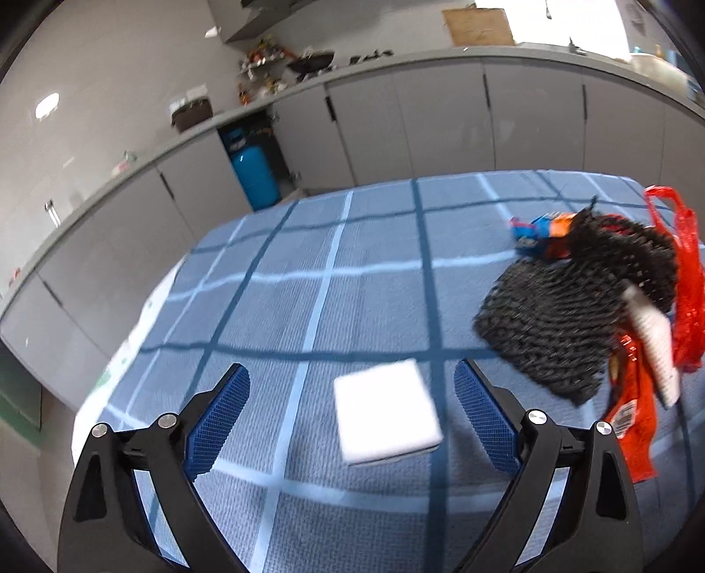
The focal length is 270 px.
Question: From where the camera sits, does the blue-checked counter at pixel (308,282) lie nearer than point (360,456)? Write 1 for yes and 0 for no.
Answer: 0

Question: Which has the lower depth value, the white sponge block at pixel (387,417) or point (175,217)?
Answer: the white sponge block at pixel (387,417)

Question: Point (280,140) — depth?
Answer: 155.7 centimetres

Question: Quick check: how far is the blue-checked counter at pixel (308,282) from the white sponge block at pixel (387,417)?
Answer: 18.1 centimetres

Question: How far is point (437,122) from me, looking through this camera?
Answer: 101.3 centimetres

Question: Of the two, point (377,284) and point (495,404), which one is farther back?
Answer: point (377,284)

